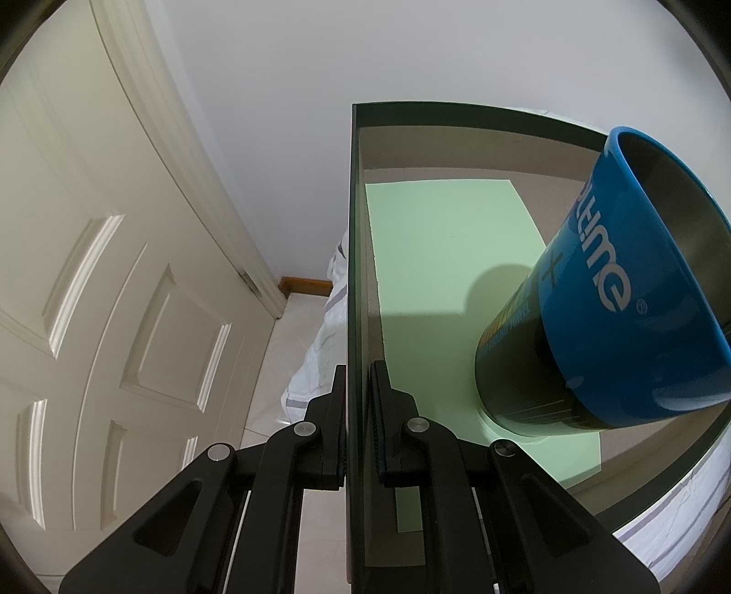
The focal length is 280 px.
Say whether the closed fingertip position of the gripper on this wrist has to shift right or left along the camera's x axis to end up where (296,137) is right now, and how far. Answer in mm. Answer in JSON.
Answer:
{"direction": "left", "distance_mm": 153}

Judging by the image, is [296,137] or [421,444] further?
[296,137]

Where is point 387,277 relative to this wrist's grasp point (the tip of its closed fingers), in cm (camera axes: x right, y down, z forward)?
(1.8, -5.2, 4.9)

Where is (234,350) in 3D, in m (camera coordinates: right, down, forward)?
(-0.449, 0.164, 0.909)

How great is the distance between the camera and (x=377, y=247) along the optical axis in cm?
19.1

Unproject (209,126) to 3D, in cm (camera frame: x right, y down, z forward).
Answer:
(-39.6, -46.7, 54.2)

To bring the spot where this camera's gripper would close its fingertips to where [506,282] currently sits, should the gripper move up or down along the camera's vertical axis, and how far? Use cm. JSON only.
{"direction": "up", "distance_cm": 4.9}

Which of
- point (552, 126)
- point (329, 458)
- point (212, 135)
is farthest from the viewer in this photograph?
point (212, 135)

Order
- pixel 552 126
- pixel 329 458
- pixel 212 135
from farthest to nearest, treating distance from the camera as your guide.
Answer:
pixel 212 135 → pixel 552 126 → pixel 329 458

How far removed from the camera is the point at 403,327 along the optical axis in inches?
6.41

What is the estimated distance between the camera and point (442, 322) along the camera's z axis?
15.9 cm

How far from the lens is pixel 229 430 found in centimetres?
87.1

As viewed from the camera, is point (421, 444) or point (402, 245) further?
point (402, 245)

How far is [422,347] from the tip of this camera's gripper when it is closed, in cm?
4.5

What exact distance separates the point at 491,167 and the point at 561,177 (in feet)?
0.269

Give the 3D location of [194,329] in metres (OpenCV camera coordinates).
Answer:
(-0.492, 0.076, 0.720)

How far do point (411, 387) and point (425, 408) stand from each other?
0.047 ft

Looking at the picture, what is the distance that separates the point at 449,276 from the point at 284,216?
77.1cm

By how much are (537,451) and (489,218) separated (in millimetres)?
162

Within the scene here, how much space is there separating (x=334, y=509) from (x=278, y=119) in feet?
3.764

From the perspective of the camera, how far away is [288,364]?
41.60 inches

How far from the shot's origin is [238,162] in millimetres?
651

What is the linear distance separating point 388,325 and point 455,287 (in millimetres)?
49

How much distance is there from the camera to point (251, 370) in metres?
1.009

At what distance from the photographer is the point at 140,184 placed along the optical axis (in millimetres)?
464

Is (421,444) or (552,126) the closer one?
(421,444)

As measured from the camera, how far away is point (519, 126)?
0.178m
